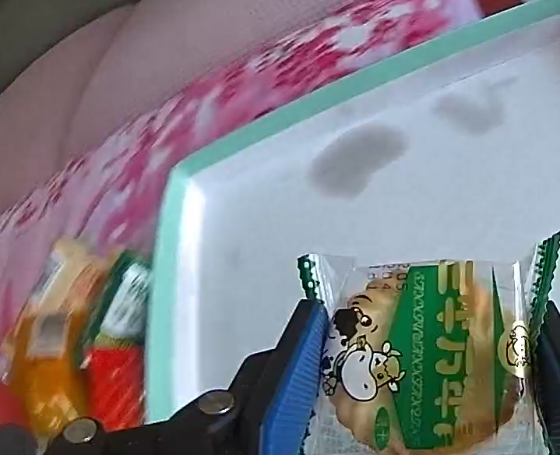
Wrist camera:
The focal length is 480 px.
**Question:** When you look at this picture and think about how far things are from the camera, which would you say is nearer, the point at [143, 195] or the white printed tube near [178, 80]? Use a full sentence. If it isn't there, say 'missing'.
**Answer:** missing

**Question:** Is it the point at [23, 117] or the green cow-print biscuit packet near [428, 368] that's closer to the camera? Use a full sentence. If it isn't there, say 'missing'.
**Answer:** Between the point at [23, 117] and the green cow-print biscuit packet near [428, 368], the one more in the foreground is the green cow-print biscuit packet near [428, 368].

